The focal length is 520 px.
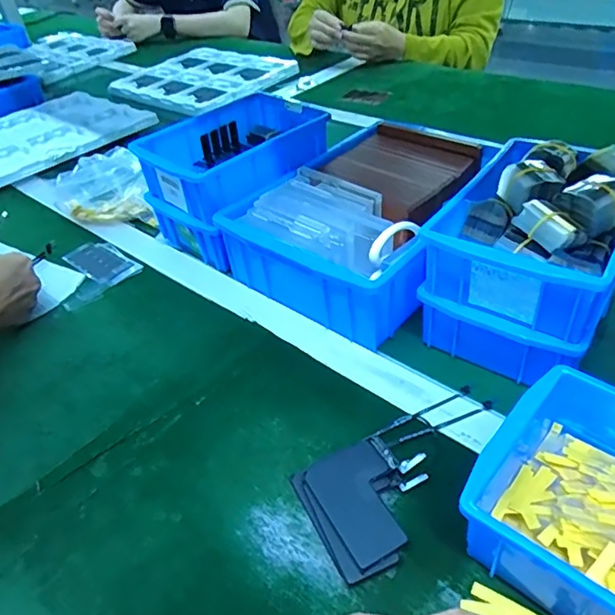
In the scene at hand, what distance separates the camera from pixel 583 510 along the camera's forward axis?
30.9cm

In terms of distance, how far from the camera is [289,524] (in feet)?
1.147

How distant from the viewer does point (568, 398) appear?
1.218 feet

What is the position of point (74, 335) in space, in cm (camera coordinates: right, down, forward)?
(-23.9, 2.9, 52.8)

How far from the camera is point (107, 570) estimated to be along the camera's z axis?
33.5 centimetres

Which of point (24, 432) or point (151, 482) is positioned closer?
point (151, 482)

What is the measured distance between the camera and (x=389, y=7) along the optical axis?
4.181 feet

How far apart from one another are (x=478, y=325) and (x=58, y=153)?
30.46 inches

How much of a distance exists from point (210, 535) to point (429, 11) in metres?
1.253

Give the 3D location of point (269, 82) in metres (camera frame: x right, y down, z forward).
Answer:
(-0.080, -0.474, 1.086)

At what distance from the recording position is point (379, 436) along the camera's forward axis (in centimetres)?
38.4

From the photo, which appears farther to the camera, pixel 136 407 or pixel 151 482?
pixel 136 407

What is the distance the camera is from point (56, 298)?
1.861ft

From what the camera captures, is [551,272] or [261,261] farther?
[261,261]

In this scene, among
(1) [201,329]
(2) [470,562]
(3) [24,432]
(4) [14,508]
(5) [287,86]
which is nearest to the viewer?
(2) [470,562]

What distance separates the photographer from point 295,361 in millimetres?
462

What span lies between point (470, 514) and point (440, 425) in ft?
0.374

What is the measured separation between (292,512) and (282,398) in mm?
100

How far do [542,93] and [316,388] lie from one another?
73.9cm

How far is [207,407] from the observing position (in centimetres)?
43.1

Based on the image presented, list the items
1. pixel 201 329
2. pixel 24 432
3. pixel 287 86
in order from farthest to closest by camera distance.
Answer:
pixel 287 86, pixel 201 329, pixel 24 432

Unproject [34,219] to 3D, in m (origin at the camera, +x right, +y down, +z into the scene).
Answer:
(-0.385, -0.124, 0.727)

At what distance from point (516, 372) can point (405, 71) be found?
0.872 m
